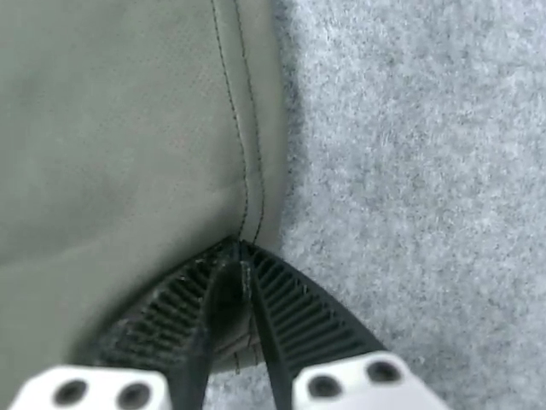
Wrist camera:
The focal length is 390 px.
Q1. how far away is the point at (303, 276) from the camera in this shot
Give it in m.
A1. 0.111

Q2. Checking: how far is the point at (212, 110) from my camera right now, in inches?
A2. 4.8

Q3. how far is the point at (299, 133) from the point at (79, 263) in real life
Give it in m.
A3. 0.084

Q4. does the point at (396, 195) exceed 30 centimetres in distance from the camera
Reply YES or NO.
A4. NO

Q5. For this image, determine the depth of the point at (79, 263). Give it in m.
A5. 0.123

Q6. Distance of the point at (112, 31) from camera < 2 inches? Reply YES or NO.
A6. NO

